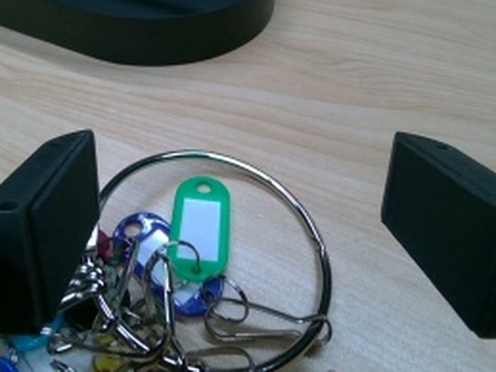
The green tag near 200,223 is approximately 2.1 cm in width.
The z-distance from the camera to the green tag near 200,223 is 15.4 cm.
